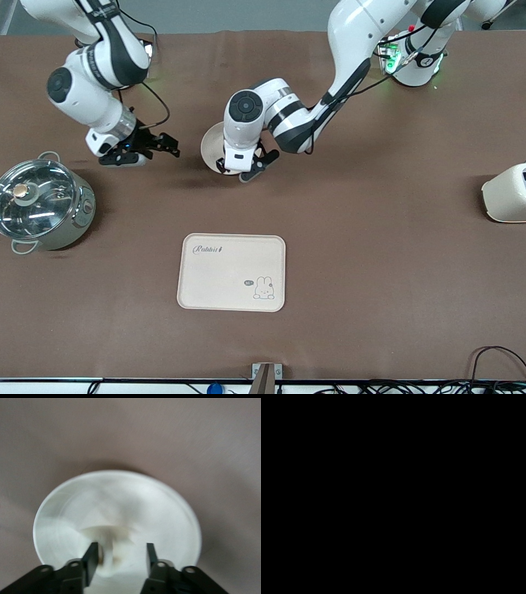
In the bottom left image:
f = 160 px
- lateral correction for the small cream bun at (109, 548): left
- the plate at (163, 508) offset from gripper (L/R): 0.047 m right
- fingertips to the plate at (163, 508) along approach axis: 0.026 m
